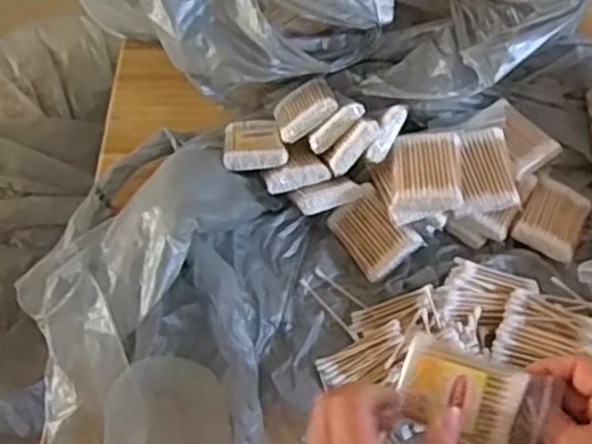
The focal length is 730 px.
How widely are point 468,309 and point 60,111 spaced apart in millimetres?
809

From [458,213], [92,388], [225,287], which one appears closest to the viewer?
[92,388]

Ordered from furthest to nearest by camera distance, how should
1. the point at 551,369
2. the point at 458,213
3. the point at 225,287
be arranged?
the point at 458,213 > the point at 225,287 > the point at 551,369

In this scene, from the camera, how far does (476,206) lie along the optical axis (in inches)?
24.84

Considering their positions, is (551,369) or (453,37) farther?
(453,37)

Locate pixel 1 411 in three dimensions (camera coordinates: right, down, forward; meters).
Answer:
(-0.345, 0.222, 0.849)

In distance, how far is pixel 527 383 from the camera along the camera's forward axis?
0.45 meters

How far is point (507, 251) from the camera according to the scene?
643 millimetres

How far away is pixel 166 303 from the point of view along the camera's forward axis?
0.58 m

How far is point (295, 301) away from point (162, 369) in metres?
0.14

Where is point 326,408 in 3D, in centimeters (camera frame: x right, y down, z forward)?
(1.8, 10.9, 42.9)

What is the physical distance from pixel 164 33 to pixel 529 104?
346 millimetres

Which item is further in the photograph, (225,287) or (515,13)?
(515,13)

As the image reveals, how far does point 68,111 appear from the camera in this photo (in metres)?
1.17

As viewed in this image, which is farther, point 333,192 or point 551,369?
point 333,192

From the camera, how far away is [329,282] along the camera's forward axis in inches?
25.12

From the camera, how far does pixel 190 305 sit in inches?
23.25

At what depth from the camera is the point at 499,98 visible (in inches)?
27.00

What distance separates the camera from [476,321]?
593mm

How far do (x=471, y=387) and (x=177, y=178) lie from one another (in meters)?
0.29

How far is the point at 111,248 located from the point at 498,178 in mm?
332

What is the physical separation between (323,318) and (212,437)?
0.14 metres

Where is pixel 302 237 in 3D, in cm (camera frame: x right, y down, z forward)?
(0.6, 1.4, 66.0)
